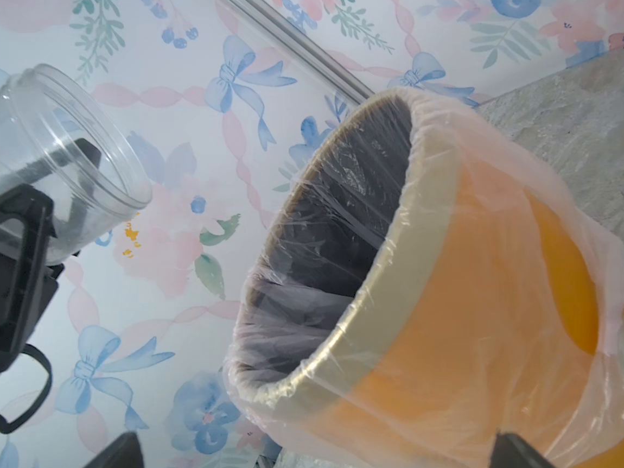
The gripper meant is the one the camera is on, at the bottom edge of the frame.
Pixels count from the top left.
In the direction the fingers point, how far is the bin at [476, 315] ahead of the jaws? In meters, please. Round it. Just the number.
0.08
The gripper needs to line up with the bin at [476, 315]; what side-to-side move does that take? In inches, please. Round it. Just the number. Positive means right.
3
